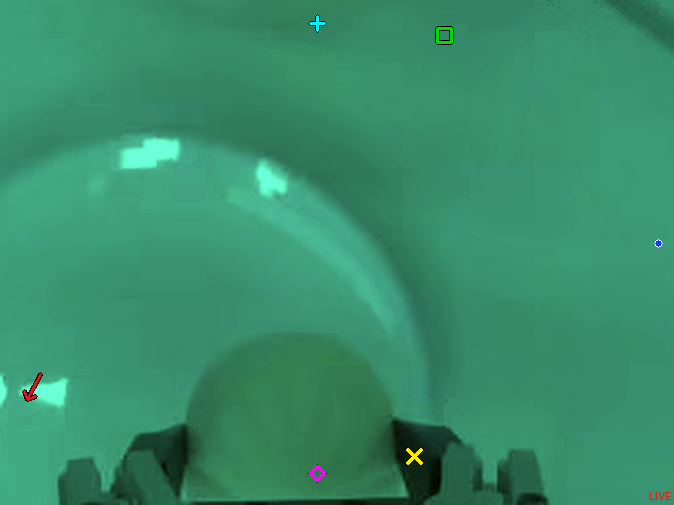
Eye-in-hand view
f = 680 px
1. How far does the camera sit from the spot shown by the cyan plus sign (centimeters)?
42.7
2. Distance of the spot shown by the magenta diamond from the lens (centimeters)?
22.1
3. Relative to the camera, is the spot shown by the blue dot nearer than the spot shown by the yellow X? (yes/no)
No.
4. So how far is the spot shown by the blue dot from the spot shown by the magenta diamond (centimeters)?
32.0
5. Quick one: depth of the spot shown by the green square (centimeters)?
43.8
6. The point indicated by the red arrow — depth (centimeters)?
38.1
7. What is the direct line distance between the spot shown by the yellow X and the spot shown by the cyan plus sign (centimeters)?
29.6
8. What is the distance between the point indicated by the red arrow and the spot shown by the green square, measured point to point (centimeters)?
33.8
